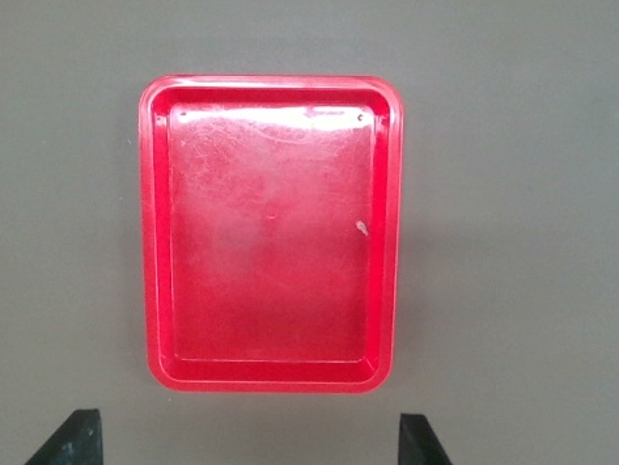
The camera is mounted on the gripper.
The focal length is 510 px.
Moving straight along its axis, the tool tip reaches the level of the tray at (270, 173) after 0.391 metres.
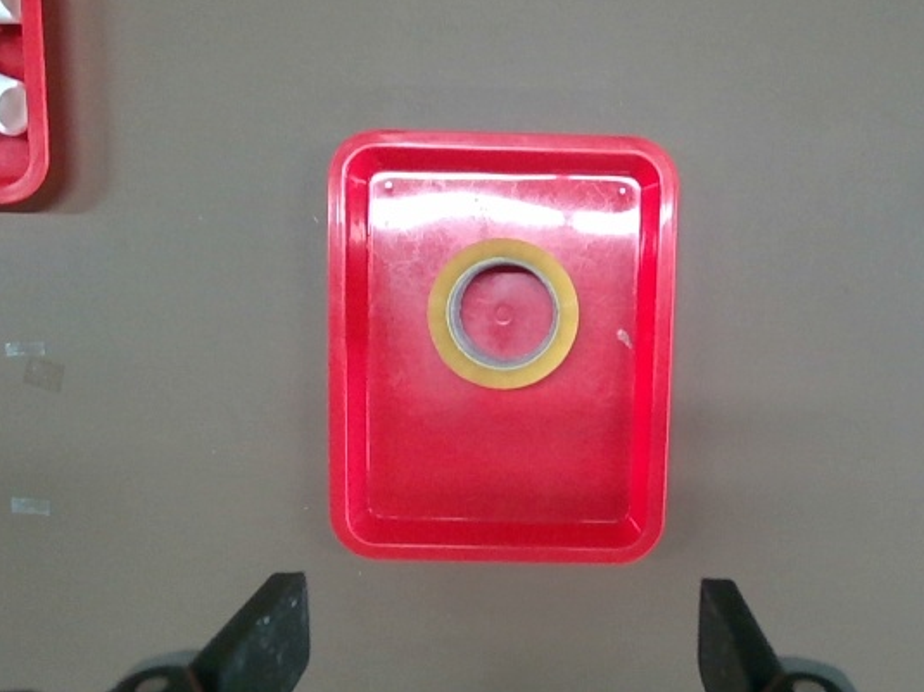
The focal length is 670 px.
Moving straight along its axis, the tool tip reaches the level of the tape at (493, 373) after 0.339 metres.
